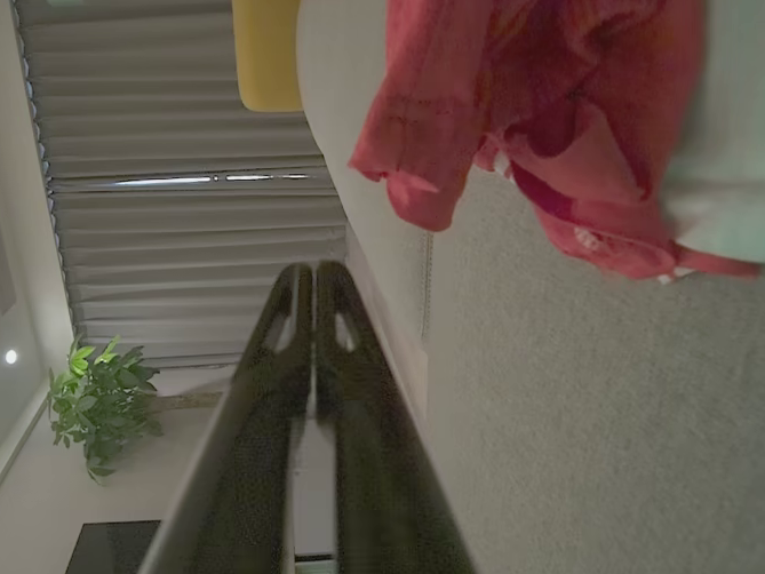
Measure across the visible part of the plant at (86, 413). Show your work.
Physical size ≈ 70.2 cm
Edge pixels: (54, 439), (146, 366)
Size in the image = √((146 − 54)² + (439 − 366)²) = 117 px
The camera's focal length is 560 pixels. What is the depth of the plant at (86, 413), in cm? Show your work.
Distance from the camera = focal length × physical size / size in the image = 560 × 70.2 / 117 = 336.0 cm
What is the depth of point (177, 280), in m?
4.081
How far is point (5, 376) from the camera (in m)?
3.650
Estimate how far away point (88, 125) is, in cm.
366.7
